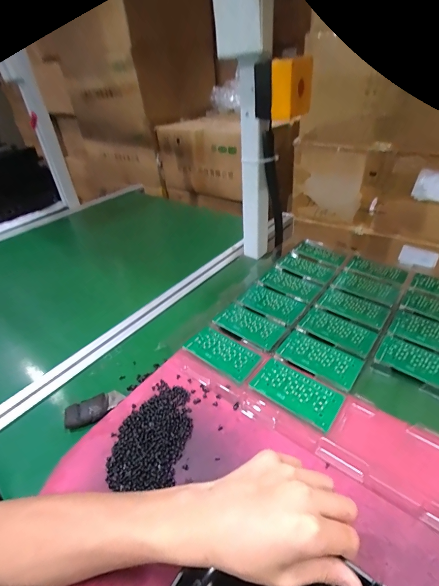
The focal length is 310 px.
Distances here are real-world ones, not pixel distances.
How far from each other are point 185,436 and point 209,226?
1108mm

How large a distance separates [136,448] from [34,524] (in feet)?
0.37

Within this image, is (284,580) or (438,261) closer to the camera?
(284,580)

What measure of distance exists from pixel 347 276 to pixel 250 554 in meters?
0.48

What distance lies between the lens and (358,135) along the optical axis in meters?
0.90

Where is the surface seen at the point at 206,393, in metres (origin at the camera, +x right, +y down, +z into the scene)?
(-0.017, 0.133, 0.409)

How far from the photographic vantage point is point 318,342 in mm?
458

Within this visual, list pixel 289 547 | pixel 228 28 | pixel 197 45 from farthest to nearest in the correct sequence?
pixel 197 45
pixel 228 28
pixel 289 547

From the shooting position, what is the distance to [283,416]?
36.6cm

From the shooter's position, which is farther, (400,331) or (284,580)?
(400,331)

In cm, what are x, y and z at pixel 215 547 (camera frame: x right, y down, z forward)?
(-0.3, 18.1, 22.0)

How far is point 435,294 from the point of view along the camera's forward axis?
1.769 feet

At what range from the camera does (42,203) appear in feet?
3.36

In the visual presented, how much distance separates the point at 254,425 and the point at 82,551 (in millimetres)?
201

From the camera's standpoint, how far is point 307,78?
0.47 m

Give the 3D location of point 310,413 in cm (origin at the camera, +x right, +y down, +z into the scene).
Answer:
(10.8, 14.3, 36.8)

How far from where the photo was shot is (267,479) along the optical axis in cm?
24.6

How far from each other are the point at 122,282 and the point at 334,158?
0.87 m

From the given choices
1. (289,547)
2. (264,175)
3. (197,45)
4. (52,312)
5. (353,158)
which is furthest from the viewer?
(197,45)

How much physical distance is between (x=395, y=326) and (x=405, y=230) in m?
0.62

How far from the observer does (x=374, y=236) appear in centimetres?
102.7

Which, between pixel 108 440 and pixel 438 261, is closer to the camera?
pixel 108 440

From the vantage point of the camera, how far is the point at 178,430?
369mm
